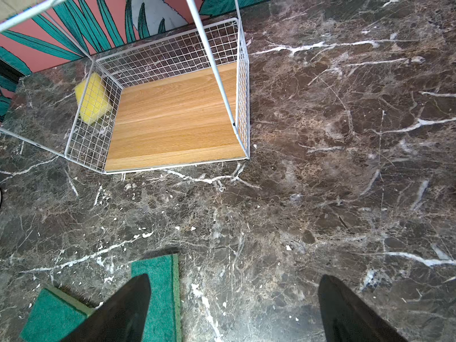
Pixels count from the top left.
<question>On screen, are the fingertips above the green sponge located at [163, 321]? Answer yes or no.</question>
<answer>Yes.</answer>
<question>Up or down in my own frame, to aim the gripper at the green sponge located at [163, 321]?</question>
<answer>Down.</answer>
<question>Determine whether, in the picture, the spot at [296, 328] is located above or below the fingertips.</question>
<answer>Below.</answer>
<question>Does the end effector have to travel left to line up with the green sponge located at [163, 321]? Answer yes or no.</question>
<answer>Yes.</answer>
